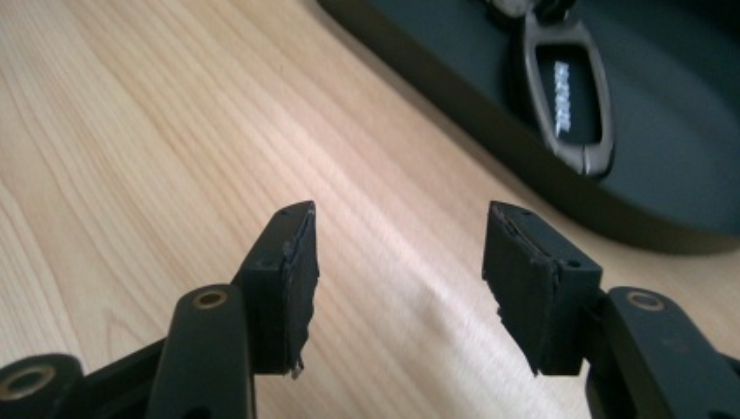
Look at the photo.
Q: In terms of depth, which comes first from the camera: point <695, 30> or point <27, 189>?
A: Point <27, 189>
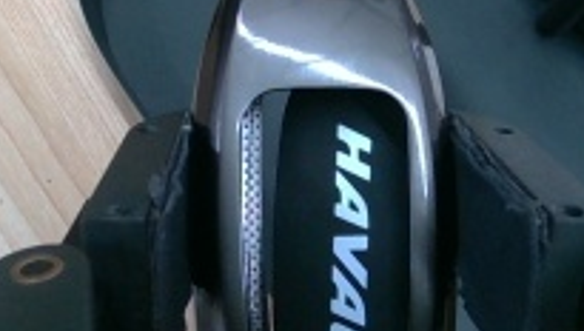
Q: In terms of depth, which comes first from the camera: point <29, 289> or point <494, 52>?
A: Point <29, 289>
